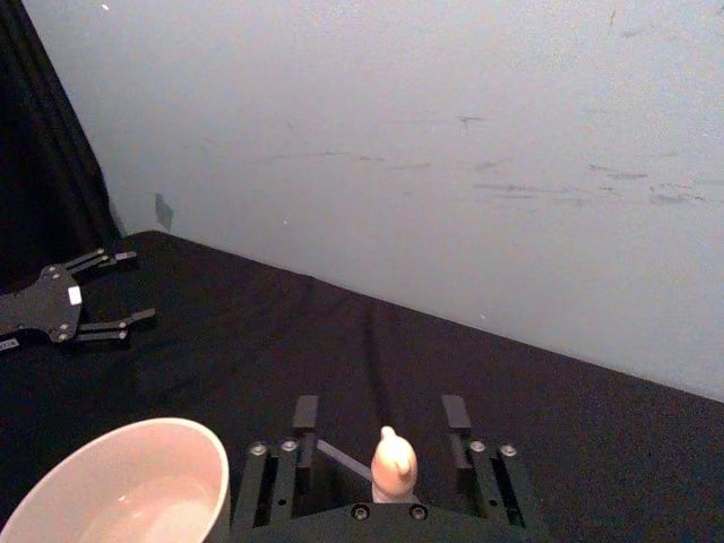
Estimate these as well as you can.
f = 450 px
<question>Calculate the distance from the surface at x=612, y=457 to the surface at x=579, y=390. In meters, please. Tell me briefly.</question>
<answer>0.07 meters or so.</answer>
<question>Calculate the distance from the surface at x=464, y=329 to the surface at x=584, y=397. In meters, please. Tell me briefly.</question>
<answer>0.13 meters or so.</answer>
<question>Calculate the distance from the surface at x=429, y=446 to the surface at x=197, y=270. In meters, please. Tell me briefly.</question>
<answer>0.47 meters or so.</answer>
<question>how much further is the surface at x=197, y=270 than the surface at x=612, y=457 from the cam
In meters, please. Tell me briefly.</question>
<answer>Approximately 0.36 meters.</answer>
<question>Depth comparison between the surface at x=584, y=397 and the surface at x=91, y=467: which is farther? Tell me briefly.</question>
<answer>The farther one is the surface at x=584, y=397.</answer>
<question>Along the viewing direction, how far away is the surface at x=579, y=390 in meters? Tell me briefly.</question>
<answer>Approximately 0.38 meters.</answer>
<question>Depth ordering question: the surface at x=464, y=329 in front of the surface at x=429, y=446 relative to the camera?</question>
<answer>No</answer>
